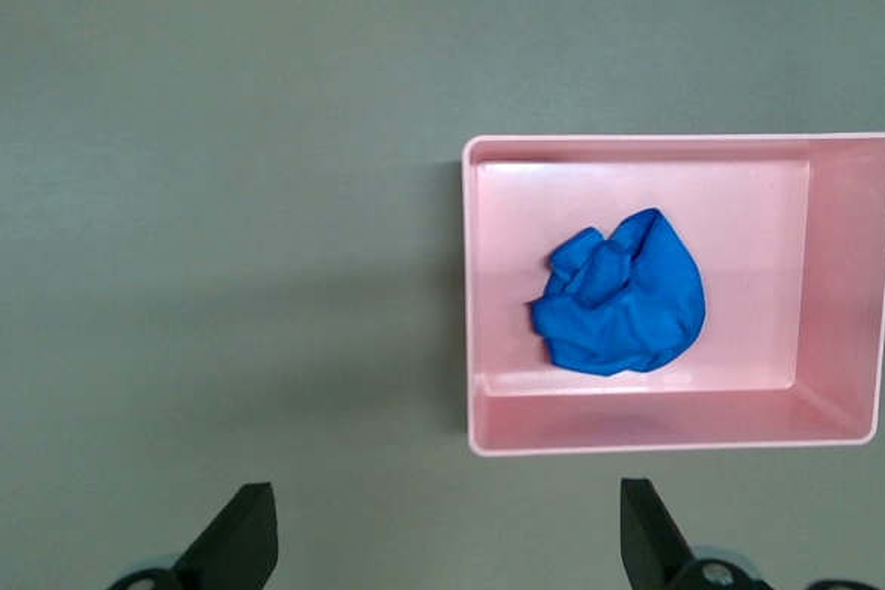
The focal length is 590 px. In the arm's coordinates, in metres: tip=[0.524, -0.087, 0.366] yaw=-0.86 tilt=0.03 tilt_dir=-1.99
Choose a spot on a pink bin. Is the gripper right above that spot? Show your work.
Pink bin: pixel (846, 291)
Going straight down, the gripper lands at: (466, 286)
Gap right in the image: about 0.318 m
Gap up in the image: about 0.000 m
Image right, in the arm's axes = (cos(yaw), sin(yaw)) = (cos(-0.86), sin(-0.86)) = (0.652, -0.758)
Image up, in the arm's axes = (-sin(yaw), cos(yaw)) = (0.758, 0.652)
Move = gap right * image right + gap up * image up = 0.318 * (0.652, -0.758) + 0.000 * (0.758, 0.652) = (0.207, -0.241) m
Target = tip + move = (0.524, -0.087) + (0.207, -0.241) = (0.731, -0.328) m
Length of the move = sqrt(0.207^2 + (-0.241)^2) = 0.318 m
Lined up (within 0.02 m)? 0.318 >= 0.02, so no
